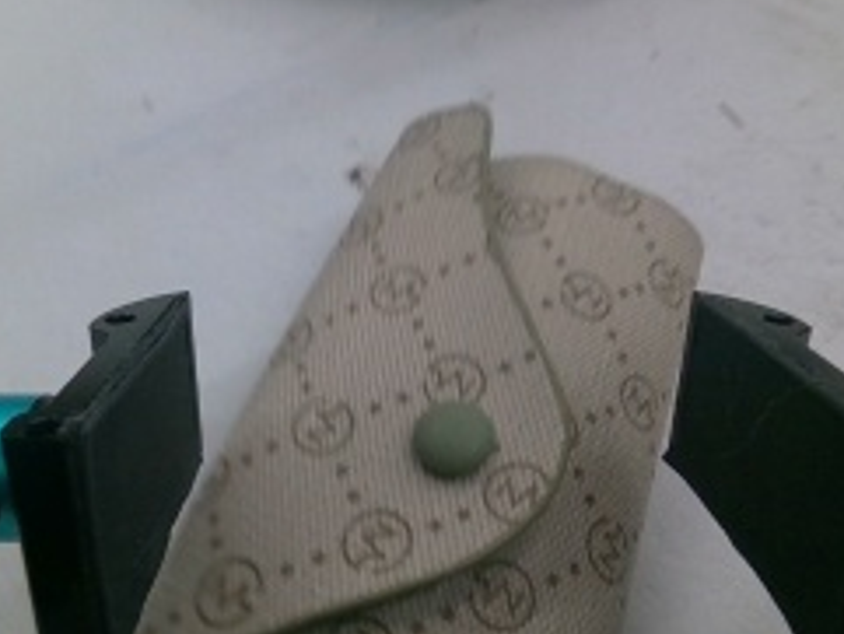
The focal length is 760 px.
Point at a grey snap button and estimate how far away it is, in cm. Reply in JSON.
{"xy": [457, 439], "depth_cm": 9.9}
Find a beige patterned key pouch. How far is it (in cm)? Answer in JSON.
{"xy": [383, 611], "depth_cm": 9.4}
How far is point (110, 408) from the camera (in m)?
0.075
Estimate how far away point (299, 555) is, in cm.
9.5
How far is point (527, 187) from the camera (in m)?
0.132
